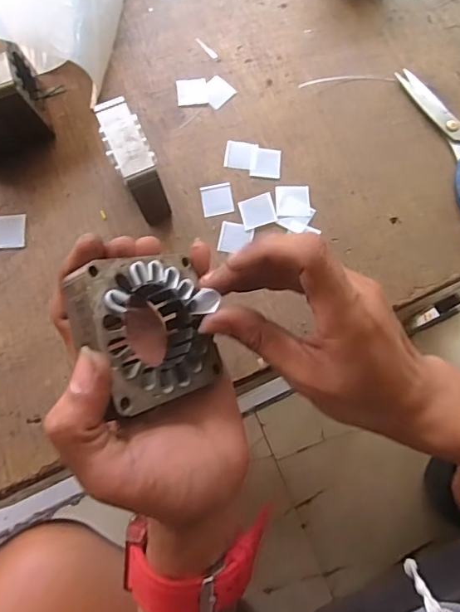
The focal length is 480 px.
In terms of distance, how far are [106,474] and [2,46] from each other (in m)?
0.319

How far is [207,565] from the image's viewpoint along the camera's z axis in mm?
276

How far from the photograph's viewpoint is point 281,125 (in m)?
0.405

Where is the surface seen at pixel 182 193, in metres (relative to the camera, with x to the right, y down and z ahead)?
(-0.039, -0.097, 0.397)

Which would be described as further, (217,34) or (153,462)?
(217,34)

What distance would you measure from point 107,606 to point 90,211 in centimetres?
27.2

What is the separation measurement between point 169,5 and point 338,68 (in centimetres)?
18.2

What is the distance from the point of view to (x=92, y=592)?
360 mm

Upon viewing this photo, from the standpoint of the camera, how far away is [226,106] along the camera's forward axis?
412mm

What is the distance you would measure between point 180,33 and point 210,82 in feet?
0.221

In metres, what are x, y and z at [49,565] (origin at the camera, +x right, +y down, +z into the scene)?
(-0.116, 0.162, 0.363)

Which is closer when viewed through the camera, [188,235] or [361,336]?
[361,336]

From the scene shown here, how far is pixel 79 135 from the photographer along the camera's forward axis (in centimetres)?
41.2

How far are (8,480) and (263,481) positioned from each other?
1.662ft

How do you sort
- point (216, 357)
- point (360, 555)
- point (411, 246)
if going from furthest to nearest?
point (360, 555) → point (411, 246) → point (216, 357)

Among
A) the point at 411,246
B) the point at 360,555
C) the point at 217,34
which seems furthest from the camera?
the point at 360,555

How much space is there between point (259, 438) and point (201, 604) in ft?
1.854

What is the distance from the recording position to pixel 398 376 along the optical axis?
0.858 ft

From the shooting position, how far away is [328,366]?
0.262 m

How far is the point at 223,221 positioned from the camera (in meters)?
0.390

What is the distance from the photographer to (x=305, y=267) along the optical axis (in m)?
0.228

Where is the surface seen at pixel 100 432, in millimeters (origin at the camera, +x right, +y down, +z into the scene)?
(-56, 52, 231)

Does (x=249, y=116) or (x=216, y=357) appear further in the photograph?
(x=249, y=116)
